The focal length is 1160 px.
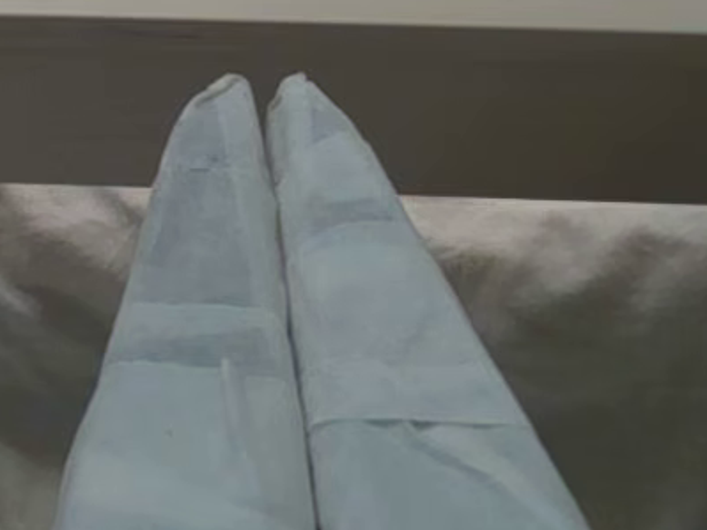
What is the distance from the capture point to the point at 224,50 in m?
0.37

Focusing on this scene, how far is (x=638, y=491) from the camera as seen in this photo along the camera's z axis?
79.6cm

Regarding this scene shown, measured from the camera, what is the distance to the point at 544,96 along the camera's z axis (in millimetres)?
396

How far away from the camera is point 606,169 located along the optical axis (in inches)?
17.12

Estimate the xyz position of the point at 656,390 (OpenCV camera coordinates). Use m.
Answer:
(0.183, 0.076, 0.760)

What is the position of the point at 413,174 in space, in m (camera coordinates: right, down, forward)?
(0.020, -0.034, 0.432)

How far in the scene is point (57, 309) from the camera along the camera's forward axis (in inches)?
28.28

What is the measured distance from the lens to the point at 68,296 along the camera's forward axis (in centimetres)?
71.4

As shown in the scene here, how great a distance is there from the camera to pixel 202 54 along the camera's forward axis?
0.37m

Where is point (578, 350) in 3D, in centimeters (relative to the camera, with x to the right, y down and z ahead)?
(13.3, 5.0, 73.9)

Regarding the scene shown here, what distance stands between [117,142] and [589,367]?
16.57 inches

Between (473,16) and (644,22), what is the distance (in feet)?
0.17

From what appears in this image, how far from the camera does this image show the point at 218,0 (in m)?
0.36

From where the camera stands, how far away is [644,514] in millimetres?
800
